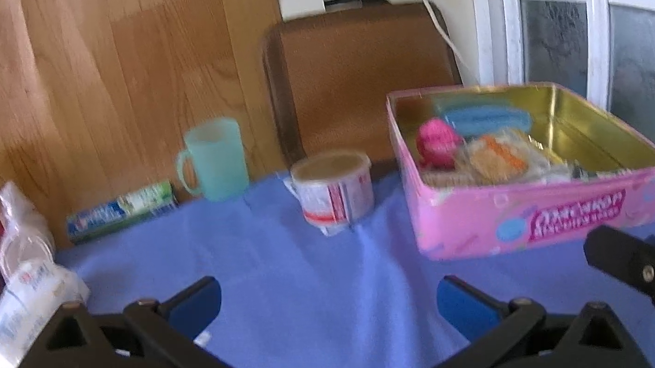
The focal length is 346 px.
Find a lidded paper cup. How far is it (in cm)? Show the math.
Location: (333, 188)
Opposite edges: (301, 207), (371, 165)
Size in the image = sqrt((371 - 301)^2 + (207 - 165)^2) = 82 px
True size ≈ 8.6 cm
Distance = focal length * true size / size in the image = 346 * 8.6 / 82 = 36.3 cm
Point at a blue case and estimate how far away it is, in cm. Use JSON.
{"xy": [483, 118], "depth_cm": 47.4}
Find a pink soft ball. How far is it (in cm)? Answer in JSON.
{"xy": [438, 142], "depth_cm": 38.3}
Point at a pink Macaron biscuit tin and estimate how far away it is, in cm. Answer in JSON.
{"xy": [534, 214], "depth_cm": 24.7}
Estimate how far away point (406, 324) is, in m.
0.221
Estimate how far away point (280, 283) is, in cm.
28.9
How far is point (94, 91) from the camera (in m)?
0.412
